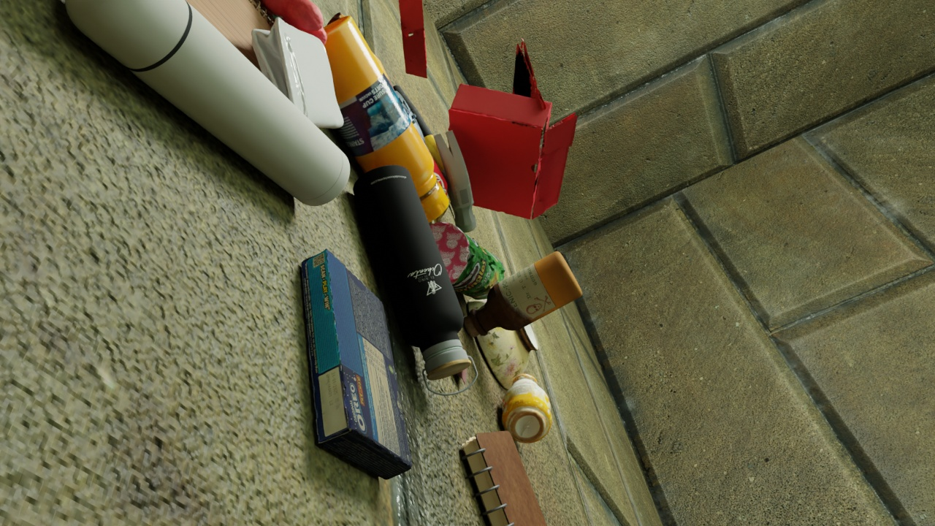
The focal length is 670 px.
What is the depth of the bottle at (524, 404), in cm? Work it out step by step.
Opposite edges: (527, 374), (527, 443)
True span parallel to the image plane ≈ 9.0 cm
Span in pixels = 443 − 374 = 69 px
Distance from the camera = focal length × true span ÷ span in pixels = 670 × 9.0 ÷ 69 = 87.4 cm
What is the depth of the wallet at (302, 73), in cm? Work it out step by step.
Opposite edges: (251, 33), (343, 124)
True span parallel to the image plane ≈ 10.8 cm
Span in pixels = √((343 − 251)² + (124 − 33)²) = 129 px
Distance from the camera = focal length × true span ÷ span in pixels = 670 × 10.8 ÷ 129 = 56.1 cm
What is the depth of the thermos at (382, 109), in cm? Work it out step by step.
Opposite edges: (325, 26), (442, 215)
True span parallel to the image plane ≈ 24.4 cm
Span in pixels = √((442 − 325)² + (215 − 26)²) = 222 px
Distance from the camera = focal length × true span ÷ span in pixels = 670 × 24.4 ÷ 222 = 73.6 cm
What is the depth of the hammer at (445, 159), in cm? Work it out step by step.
Opposite edges: (400, 86), (466, 232)
True span parallel to the image plane ≈ 23.4 cm
Span in pixels = √((466 − 400)² + (232 − 86)²) = 160 px
Distance from the camera = focal length × true span ÷ span in pixels = 670 × 23.4 ÷ 160 = 98.0 cm
